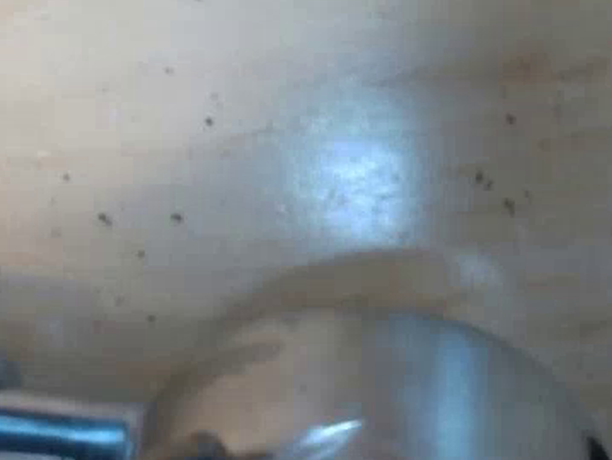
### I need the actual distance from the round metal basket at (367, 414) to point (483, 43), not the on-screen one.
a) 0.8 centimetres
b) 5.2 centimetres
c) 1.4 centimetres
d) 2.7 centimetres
b

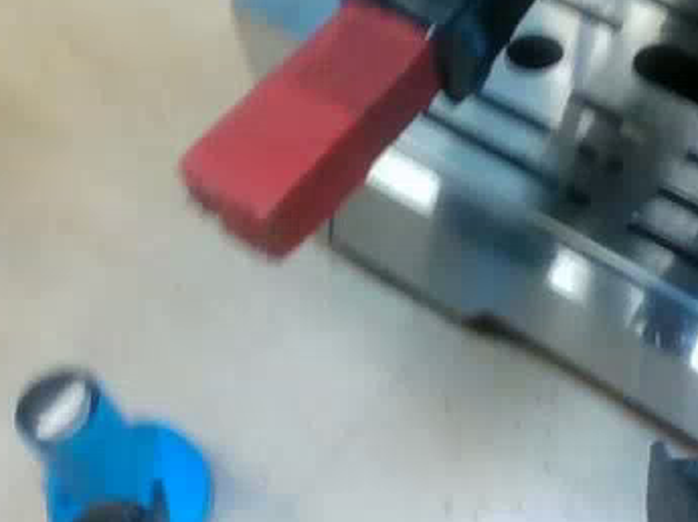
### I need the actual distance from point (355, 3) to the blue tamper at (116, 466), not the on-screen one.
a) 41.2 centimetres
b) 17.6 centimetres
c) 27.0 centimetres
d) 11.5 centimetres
b

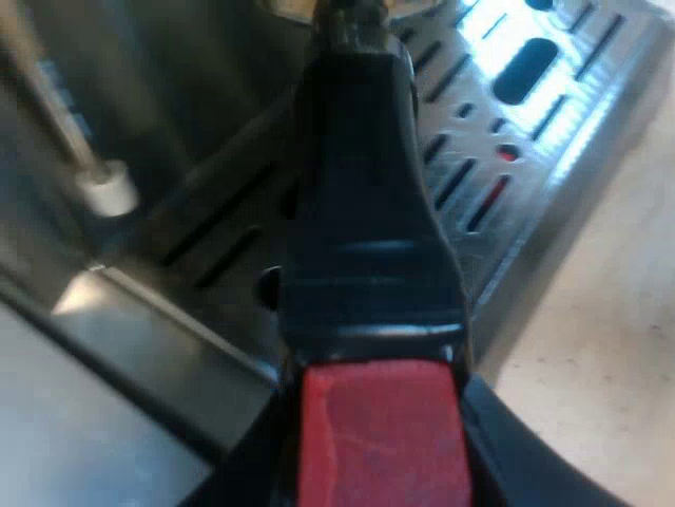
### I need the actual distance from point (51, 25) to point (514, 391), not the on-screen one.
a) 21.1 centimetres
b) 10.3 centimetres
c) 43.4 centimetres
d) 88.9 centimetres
a

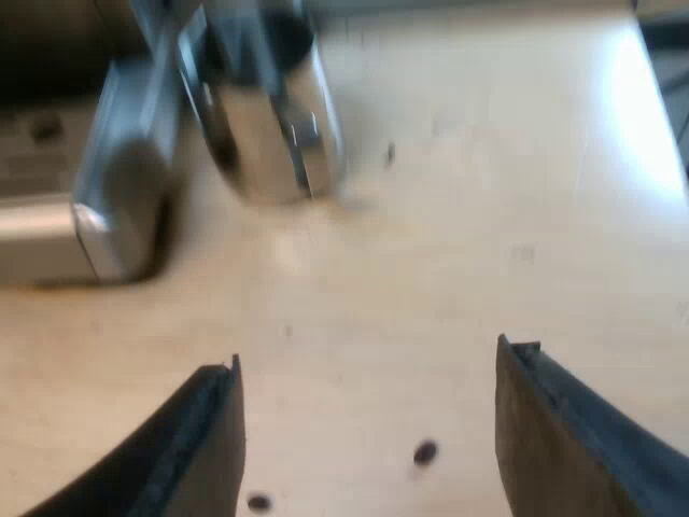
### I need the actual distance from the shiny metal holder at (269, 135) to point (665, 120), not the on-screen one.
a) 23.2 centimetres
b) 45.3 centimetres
a

